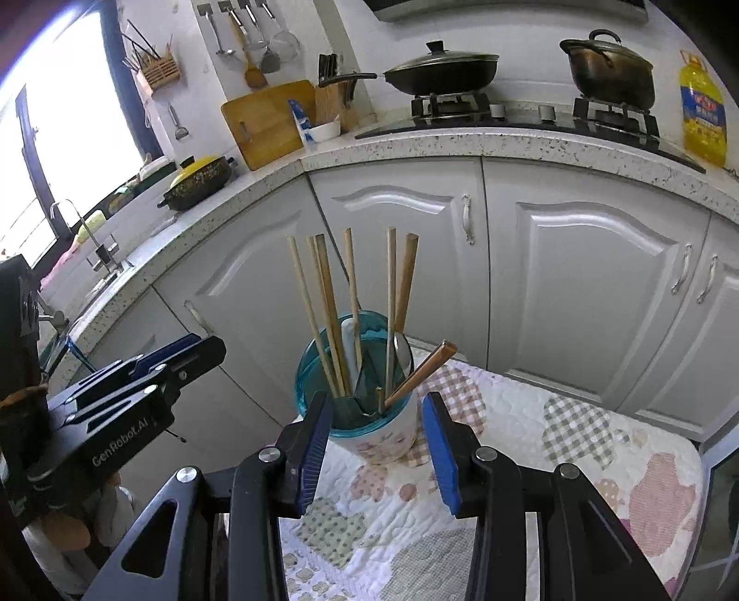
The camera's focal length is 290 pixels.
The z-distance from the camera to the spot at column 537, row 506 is 6 centimeters.
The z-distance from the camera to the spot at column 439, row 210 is 53 centimeters.
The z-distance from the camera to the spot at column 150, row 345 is 45 centimeters.
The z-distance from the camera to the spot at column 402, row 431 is 26 centimeters.
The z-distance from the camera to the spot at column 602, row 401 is 59 centimeters.
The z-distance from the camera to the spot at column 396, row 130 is 50 centimeters.
